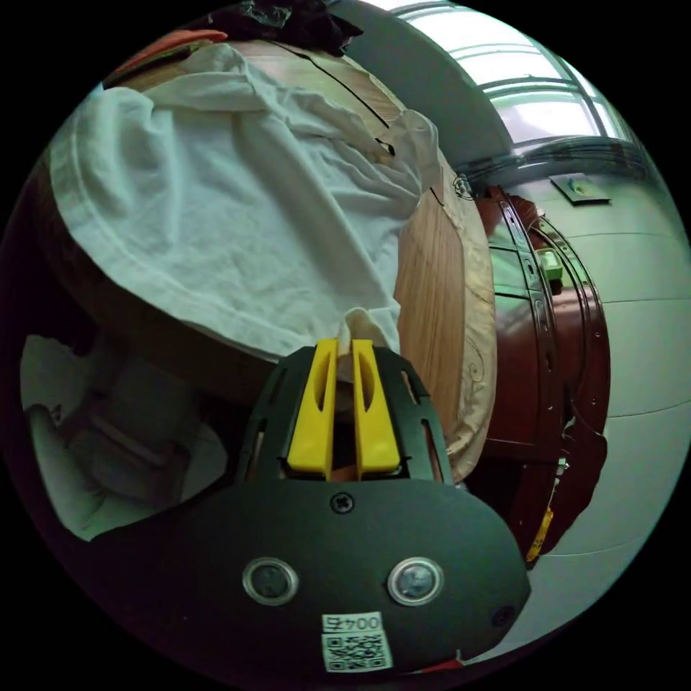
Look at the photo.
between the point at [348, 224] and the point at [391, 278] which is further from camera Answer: point at [391, 278]
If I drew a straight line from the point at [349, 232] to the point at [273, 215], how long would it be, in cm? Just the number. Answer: 12
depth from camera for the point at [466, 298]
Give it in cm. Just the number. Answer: 74
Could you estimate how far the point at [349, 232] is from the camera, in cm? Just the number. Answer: 27
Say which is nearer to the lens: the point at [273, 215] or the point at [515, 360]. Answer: point at [273, 215]
